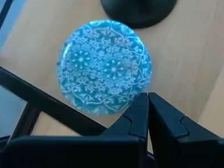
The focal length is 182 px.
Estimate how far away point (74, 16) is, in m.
0.17
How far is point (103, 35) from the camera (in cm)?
11.5
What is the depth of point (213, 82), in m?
0.27
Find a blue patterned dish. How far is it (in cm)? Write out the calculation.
Pixel: (104, 67)
Edge pixels: (66, 99), (138, 36)
Span in pixels = √((138 - 66)² + (99 - 36)²) = 96 px
Physical span ≈ 6.0 cm
Depth = focal length × physical span / span in pixels = 182 × 6.0 / 96 = 11.4 cm
